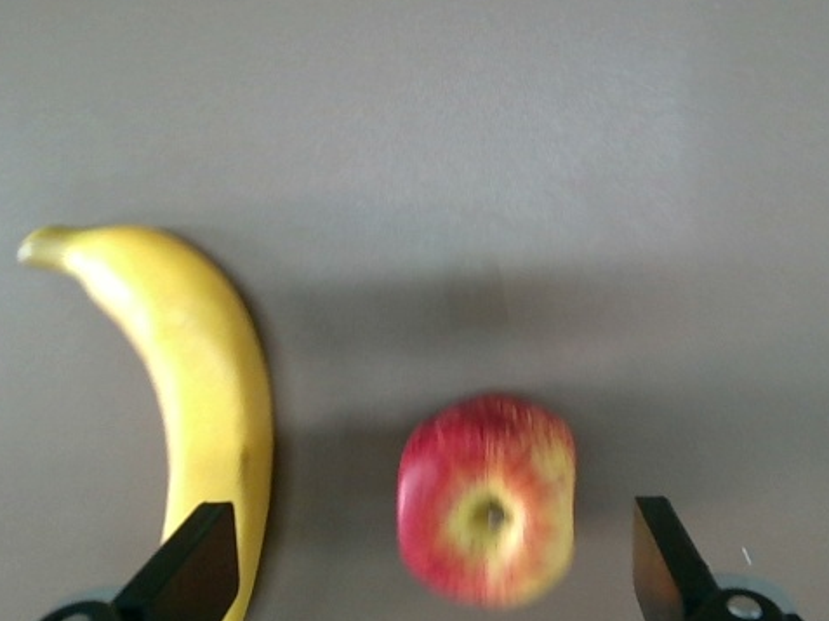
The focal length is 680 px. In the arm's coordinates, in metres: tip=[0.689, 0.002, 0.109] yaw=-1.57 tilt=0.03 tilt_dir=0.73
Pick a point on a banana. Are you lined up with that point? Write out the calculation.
Banana: at (165, 294)
Spot straight below the gripper: (463, 389)
Gap right in the image: about -0.115 m
Gap up in the image: about 0.043 m
Image right, in the arm's axes = (cos(yaw), sin(yaw)) = (cos(-1.57), sin(-1.57)) = (0.001, -1.000)
Image up, in the arm's axes = (-sin(yaw), cos(yaw)) = (1.000, 0.001)
Move = gap right * image right + gap up * image up = -0.115 * (0.001, -1.000) + 0.043 * (1.000, 0.001) = (0.043, 0.115) m
Target = tip + move = (0.689, 0.002) + (0.043, 0.115) = (0.732, 0.117) m
Length of the move = sqrt(0.043^2 + 0.115^2) = 0.123 m
Lined up (within 0.02 m)? 0.123 >= 0.02, so no
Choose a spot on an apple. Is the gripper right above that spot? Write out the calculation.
Apple: at (485, 468)
Spot straight below the gripper: (463, 389)
Gap right in the image: about 0.010 m
Gap up in the image: about -0.018 m
Image right, in the arm's axes = (cos(yaw), sin(yaw)) = (cos(-1.57), sin(-1.57)) = (0.001, -1.000)
Image up, in the arm's axes = (-sin(yaw), cos(yaw)) = (1.000, 0.001)
Move = gap right * image right + gap up * image up = 0.010 * (0.001, -1.000) + (-0.018) * (1.000, 0.001) = (-0.018, -0.010) m
Target = tip + move = (0.689, 0.002) + (-0.018, -0.010) = (0.671, -0.008) m
Length of the move = sqrt((-0.018)^2 + (-0.010)^2) = 0.021 m
Lined up (within 0.02 m)? 0.021 >= 0.02, so no
